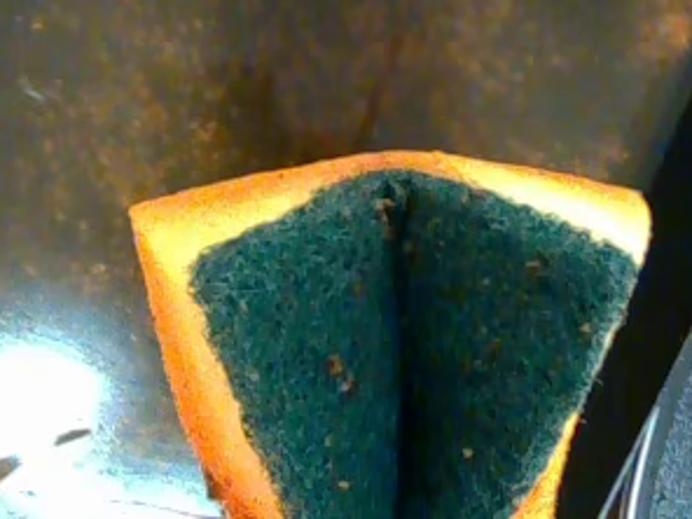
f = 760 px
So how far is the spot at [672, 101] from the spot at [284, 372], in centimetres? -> 16.8 centimetres
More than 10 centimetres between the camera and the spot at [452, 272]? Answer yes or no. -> no
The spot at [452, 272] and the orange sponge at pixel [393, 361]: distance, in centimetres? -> 1.1 centimetres
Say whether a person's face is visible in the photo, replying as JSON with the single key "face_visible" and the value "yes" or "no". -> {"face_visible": "no"}
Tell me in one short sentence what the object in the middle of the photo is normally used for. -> It is normally used for scrubbing and cleaning dishes or surfaces.
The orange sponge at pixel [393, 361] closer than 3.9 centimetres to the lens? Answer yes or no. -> no
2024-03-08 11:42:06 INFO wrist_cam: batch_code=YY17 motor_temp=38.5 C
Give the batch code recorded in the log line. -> The batch code is YY17.
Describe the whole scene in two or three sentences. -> An orange sponge with a dark green scouring layer is seen close up, with a crease down its middle and small brownish crumbs stuck to it. Behind it is a dark, brownish, stained-looking surface with a bright glare at the lower left. A black strip runs along the right side of the view.
